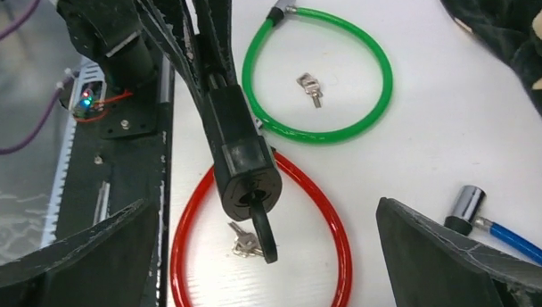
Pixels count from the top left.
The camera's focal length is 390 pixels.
[INFO] range delta pixel column 365, row 57 minus pixel column 112, row 184 (m): 0.08
[INFO] distance between pixel column 112, row 184 and pixel column 342, row 257 (m): 0.26
[INFO] Distance (pixel column 39, row 279, pixel column 143, row 44) (m): 0.43
[INFO] camera proximity pixel column 465, row 12 vs pixel column 480, row 289: pixel column 480, row 289
[INFO] distance from camera to pixel column 143, row 44 (m): 0.46
